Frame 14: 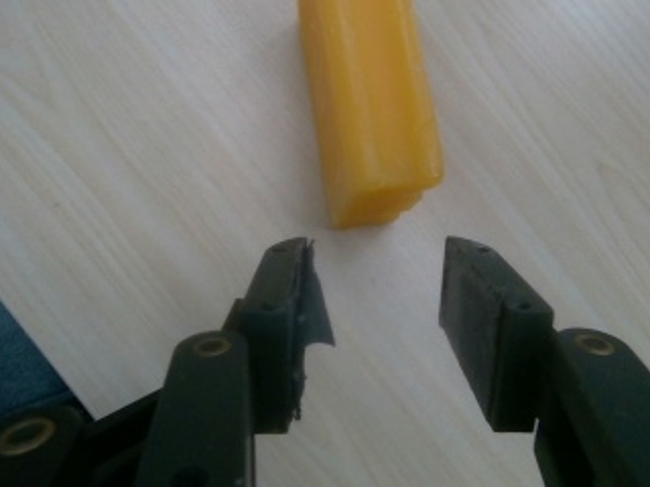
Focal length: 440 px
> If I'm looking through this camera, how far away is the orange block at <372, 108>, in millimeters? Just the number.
144
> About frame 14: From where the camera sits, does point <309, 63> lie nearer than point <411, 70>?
No.
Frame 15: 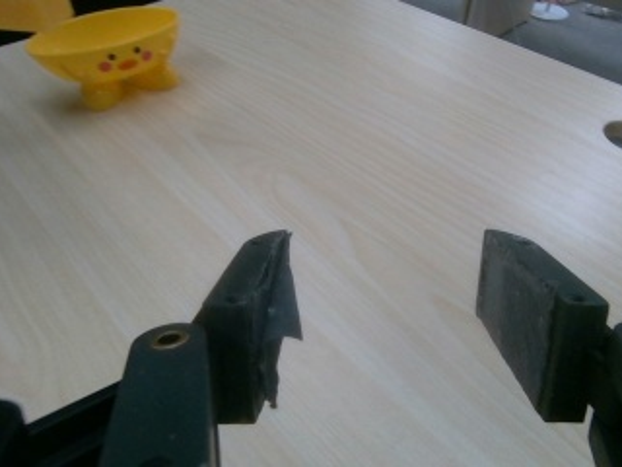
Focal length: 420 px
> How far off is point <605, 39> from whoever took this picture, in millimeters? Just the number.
1943
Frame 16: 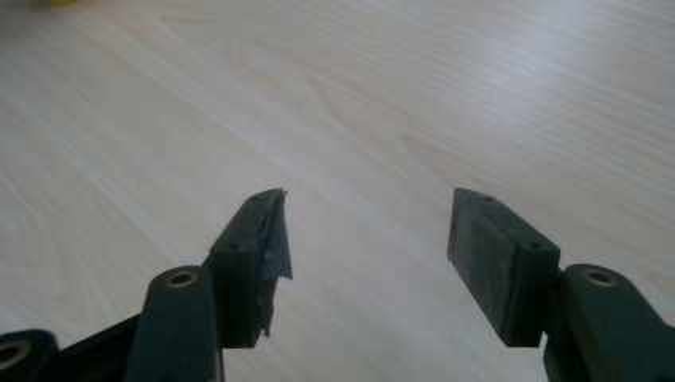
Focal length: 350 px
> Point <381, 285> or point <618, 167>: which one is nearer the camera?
point <381, 285>
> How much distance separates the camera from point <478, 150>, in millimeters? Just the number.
215
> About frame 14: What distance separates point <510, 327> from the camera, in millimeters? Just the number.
73
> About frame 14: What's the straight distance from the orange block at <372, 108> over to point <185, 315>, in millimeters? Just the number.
114
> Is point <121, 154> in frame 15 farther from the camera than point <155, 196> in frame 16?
Yes.
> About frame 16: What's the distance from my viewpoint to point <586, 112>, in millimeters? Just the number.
228
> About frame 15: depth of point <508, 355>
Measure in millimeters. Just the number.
85
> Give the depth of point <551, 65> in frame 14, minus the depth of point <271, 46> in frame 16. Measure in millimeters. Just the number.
-48
